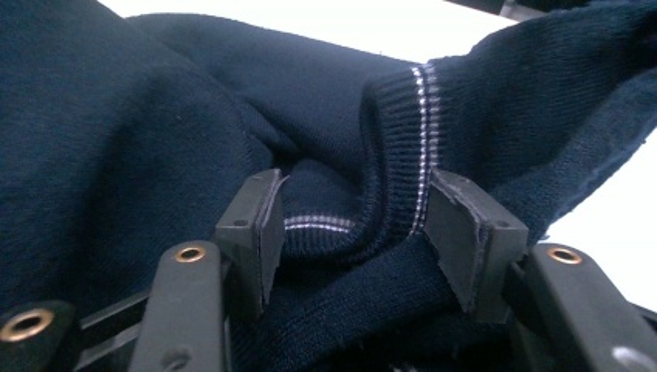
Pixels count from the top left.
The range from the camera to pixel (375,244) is 0.124 meters.
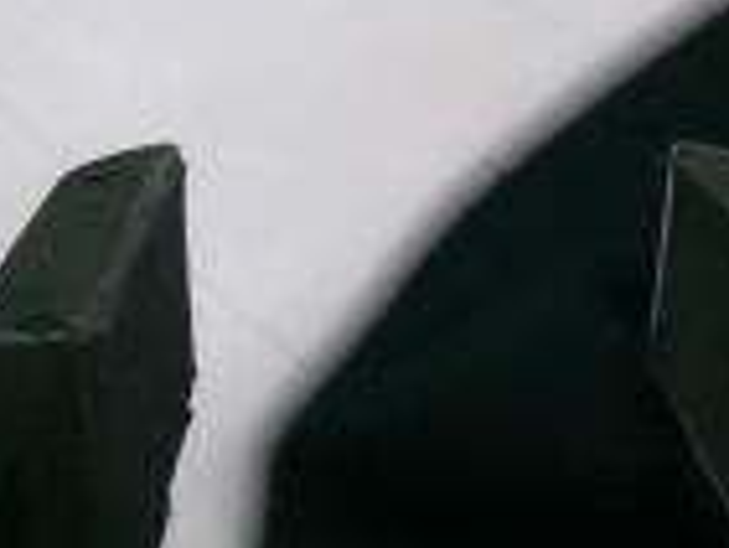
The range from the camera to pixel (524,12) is 0.294 meters.
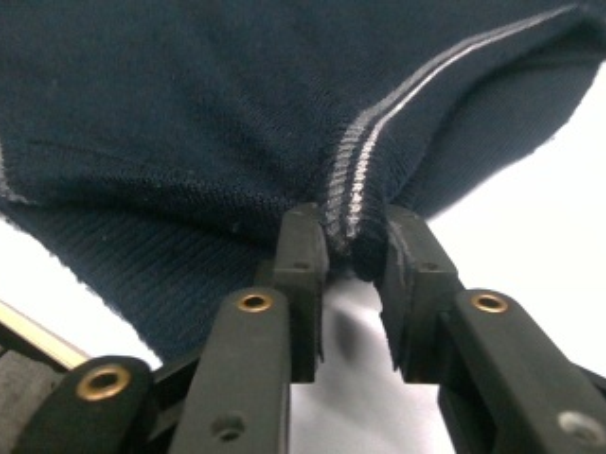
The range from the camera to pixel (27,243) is 0.138 meters.
